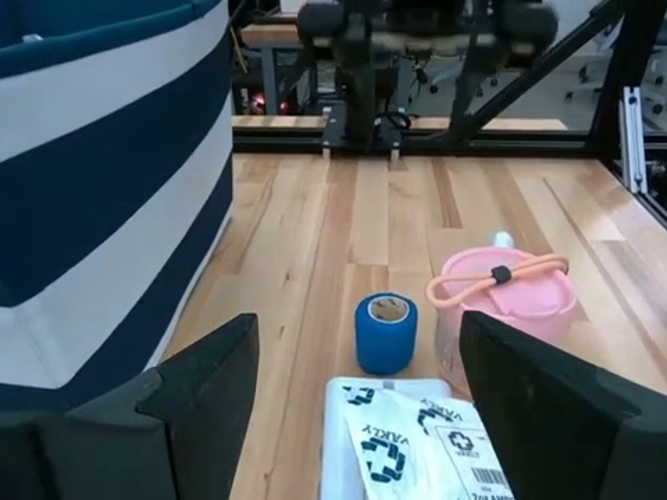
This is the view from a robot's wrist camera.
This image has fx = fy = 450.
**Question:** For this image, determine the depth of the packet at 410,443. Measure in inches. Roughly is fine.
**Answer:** about 9 in

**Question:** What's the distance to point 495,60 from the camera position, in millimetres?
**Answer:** about 334 mm

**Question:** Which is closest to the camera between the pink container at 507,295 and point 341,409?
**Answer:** point 341,409

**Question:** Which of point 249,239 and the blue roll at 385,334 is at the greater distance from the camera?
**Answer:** point 249,239

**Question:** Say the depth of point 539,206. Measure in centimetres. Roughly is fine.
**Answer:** about 61 cm

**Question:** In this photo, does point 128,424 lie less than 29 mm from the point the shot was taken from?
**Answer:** no

